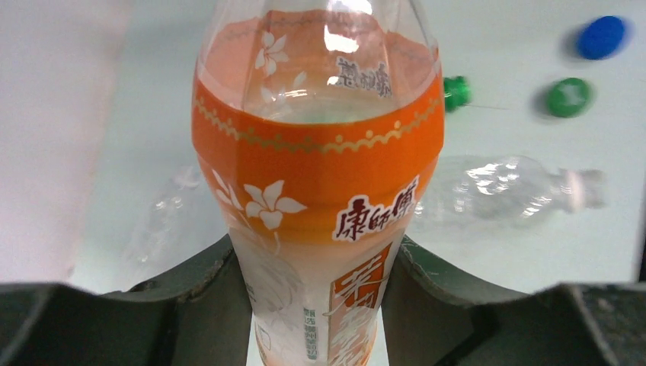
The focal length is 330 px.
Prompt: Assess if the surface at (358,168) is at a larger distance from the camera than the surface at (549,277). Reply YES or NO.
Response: NO

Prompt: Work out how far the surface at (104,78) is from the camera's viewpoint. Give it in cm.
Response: 57.0cm

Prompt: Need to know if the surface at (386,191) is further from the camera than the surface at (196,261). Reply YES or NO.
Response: NO

